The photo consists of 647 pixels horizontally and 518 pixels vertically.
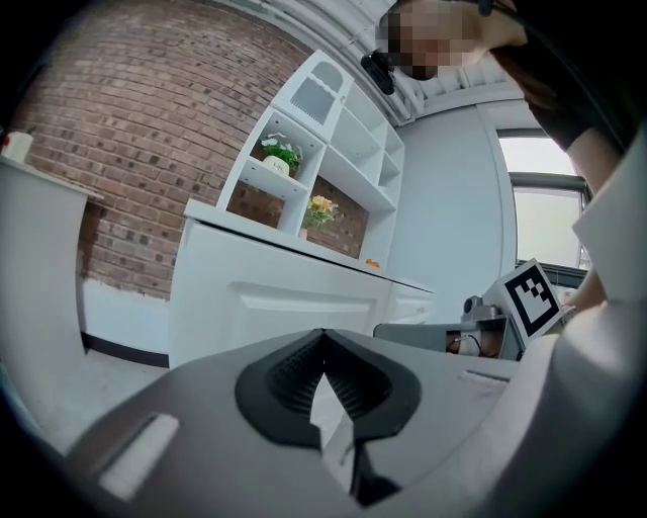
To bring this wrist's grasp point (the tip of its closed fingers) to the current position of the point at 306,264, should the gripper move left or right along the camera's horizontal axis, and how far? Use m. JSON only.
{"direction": "left", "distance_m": 0.029}

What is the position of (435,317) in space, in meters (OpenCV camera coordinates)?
(0.821, 0.440, 0.933)

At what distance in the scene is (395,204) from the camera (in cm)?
103.3

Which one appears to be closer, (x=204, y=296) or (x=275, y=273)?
(x=204, y=296)

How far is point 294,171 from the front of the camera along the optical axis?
0.64 metres

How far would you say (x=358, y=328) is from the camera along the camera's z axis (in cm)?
29.1

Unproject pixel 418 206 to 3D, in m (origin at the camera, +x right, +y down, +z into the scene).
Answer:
(0.856, -0.454, 1.215)

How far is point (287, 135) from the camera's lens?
21.95 inches

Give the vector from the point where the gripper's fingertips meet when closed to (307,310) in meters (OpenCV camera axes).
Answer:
(-0.029, 0.021, 0.098)

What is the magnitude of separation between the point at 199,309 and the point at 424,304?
0.73 meters

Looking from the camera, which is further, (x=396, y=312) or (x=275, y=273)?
(x=396, y=312)

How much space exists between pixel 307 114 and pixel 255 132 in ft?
0.83

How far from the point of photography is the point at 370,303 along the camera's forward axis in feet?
0.98

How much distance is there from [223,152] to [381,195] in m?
0.94

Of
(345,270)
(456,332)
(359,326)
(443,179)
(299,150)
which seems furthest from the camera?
(443,179)

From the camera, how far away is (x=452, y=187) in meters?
1.01

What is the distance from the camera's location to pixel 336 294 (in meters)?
0.23

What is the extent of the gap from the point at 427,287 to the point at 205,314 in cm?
71.0

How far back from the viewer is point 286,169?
0.56 metres

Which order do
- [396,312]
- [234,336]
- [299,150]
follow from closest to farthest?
[234,336], [396,312], [299,150]

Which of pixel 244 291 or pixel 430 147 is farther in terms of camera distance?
pixel 430 147

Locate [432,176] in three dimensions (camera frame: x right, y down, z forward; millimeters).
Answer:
(1019, -754, 1155)

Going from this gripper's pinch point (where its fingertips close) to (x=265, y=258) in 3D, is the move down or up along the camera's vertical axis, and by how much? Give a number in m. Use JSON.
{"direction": "up", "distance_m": 0.052}

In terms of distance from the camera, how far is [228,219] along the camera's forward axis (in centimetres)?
13.5

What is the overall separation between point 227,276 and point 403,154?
1503 mm

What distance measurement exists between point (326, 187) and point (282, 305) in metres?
0.98

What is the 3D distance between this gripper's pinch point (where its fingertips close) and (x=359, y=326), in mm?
211
